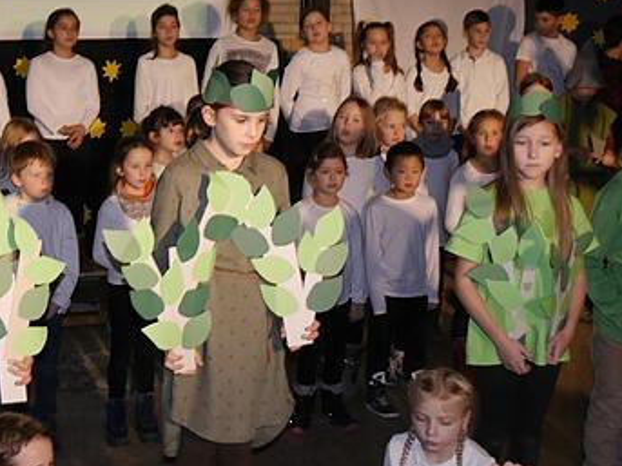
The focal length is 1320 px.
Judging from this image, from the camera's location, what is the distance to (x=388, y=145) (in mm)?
6313

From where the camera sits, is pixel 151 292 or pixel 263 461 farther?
pixel 263 461

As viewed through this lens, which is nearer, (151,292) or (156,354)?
(151,292)

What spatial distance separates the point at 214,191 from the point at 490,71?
4.76 meters

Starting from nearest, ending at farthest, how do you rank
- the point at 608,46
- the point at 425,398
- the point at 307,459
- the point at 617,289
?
the point at 425,398 → the point at 617,289 → the point at 307,459 → the point at 608,46

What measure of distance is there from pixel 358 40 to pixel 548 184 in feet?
14.1

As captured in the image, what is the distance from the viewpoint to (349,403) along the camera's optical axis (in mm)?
5736

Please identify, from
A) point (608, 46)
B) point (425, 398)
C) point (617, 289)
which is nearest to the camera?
point (425, 398)

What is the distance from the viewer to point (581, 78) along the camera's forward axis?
8584 millimetres

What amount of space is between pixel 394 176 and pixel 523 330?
1.60 m

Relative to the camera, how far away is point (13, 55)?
832 cm

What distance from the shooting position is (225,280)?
352 cm

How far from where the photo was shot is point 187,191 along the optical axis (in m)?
3.51

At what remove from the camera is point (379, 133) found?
6.27 m

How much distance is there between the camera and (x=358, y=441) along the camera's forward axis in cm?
529

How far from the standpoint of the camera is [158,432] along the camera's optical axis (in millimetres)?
5225

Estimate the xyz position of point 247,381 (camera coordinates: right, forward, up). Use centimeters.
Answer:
(-17, 353, -40)

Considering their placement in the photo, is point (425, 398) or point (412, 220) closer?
point (425, 398)

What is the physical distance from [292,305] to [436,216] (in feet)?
6.61

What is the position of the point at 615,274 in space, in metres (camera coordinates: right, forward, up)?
(0.96, 4.29, -0.13)

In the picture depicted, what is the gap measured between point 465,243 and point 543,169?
1.01ft

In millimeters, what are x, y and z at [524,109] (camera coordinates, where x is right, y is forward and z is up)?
(622, 3954, 360)

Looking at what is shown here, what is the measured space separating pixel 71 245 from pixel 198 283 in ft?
4.68
